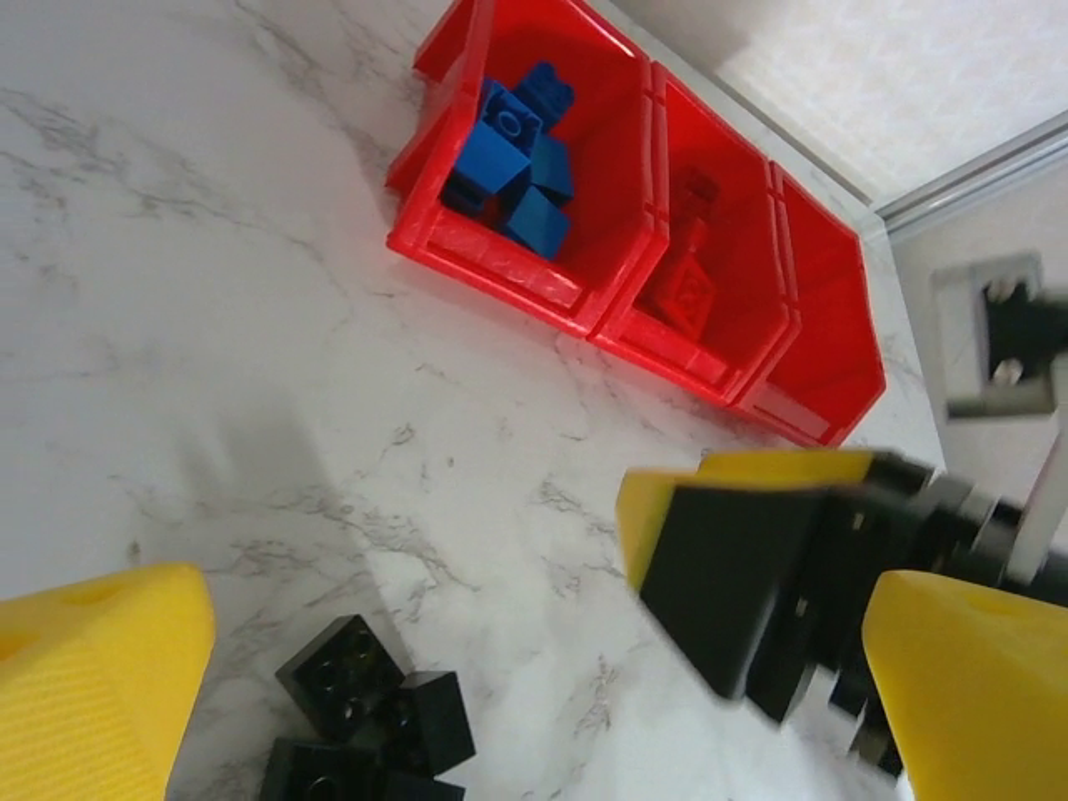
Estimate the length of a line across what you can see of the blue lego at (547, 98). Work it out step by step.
True span ≈ 3.0 cm
Edges: (527, 76), (563, 115)
Apparent span = sqrt((563 - 527)^2 + (115 - 76)^2) = 53 px
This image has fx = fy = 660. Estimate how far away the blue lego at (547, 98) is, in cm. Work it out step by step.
Depth = focal length * true span / apparent span = 660 * 3.0 / 53 = 37.4 cm
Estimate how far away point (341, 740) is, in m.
0.23
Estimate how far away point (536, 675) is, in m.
0.31
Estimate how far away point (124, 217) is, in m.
0.25
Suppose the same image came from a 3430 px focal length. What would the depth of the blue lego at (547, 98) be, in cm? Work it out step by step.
Depth = focal length * true span / apparent span = 3430 * 3.0 / 53 = 194.2 cm
